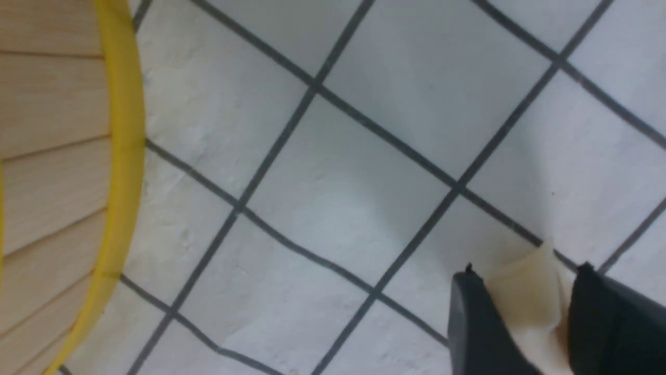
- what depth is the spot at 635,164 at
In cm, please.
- ~12.3 cm
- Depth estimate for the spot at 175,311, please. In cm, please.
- ~14.3 cm
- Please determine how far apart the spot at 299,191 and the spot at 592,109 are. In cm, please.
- ~7.9 cm
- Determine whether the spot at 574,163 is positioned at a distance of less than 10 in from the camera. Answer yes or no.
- yes
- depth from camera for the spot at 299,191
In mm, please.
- ~130 mm
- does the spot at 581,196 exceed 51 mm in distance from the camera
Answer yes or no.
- yes
